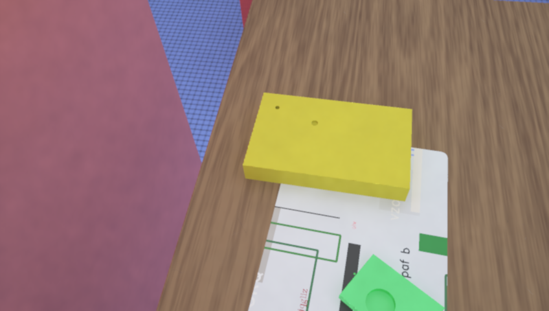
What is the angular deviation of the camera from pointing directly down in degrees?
35°
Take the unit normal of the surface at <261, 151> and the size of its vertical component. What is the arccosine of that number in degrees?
0°
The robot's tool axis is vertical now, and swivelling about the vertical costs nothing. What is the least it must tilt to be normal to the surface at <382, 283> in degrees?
0°
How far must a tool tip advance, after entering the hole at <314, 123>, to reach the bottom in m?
0.004 meters
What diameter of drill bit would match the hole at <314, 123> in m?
0.009 meters
